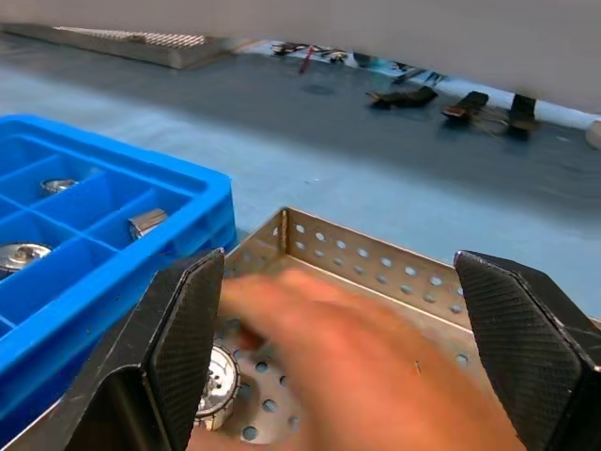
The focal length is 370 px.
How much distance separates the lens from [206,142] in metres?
0.400

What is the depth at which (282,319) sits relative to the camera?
0.211 m

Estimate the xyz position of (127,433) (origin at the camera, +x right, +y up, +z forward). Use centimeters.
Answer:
(-2.7, -3.3, 5.9)

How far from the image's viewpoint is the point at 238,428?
0.164 meters

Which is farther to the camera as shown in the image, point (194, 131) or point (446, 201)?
point (194, 131)

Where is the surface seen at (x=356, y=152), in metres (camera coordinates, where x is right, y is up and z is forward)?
(0.065, 0.077, 0.388)

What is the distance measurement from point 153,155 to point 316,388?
0.587 feet

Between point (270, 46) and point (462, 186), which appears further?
point (270, 46)

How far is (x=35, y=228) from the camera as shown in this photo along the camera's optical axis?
226mm

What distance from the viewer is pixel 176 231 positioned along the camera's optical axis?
18.4cm

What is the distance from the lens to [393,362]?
191 mm

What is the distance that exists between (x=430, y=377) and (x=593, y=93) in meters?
0.437

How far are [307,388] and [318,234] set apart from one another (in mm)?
92

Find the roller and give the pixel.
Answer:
[213,377]

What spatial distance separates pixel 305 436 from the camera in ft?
0.528

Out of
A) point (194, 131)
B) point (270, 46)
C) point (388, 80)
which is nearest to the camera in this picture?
point (194, 131)

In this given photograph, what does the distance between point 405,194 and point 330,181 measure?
0.067m

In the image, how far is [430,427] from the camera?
0.164m
